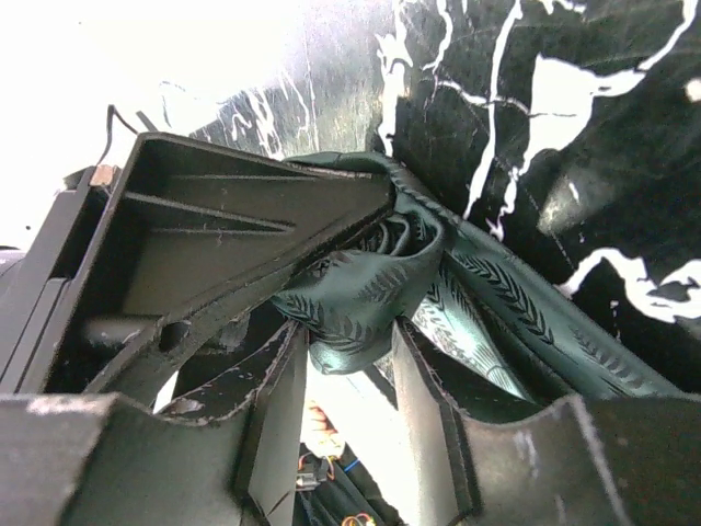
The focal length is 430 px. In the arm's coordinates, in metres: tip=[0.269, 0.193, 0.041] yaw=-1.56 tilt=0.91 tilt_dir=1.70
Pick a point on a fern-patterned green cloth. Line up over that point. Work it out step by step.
Fern-patterned green cloth: at (427, 267)
Where the gripper would land: (426, 268)
Gap right in the image ≈ 0.010 m
Gap up in the image ≈ 0.025 m
Image right, in the arm's axes = (cos(yaw), sin(yaw)) = (cos(-1.56), sin(-1.56)) = (0.011, -1.000)
Image up, in the arm's axes = (-sin(yaw), cos(yaw)) = (1.000, 0.011)
Move = gap right × image right + gap up × image up = 0.010 × (0.011, -1.000) + 0.025 × (1.000, 0.011) = (0.025, -0.010) m
Goal = tip + move = (0.269, 0.193) + (0.025, -0.010) = (0.294, 0.183) m
Length of the move = √(0.025² + (-0.010)²) = 0.027 m
Lined up before the move (within 0.02 m)? 0.027 ≥ 0.02, so no
